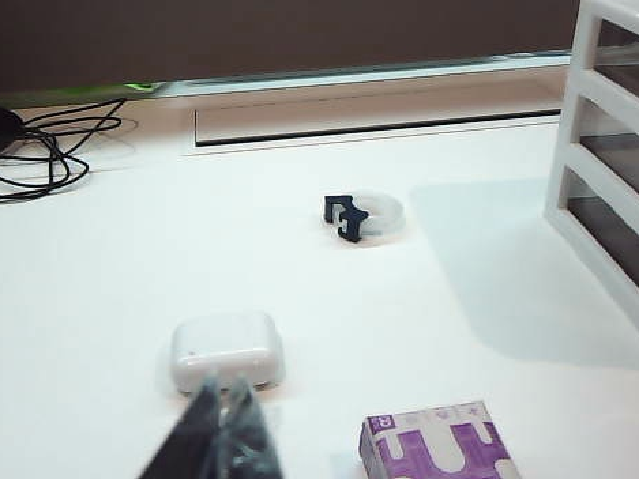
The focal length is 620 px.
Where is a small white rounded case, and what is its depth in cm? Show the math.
Position in the image: (226, 351)
Endpoints: (169, 357), (282, 346)
Apparent size = sqrt((282 - 169)^2 + (357 - 346)^2) = 114 px
Real size ≈ 5.8 cm
Depth = focal length * real size / apparent size = 620 * 5.8 / 114 = 31.5 cm
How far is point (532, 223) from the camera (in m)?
0.45
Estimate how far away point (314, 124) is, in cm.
62.3
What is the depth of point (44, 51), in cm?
66.2
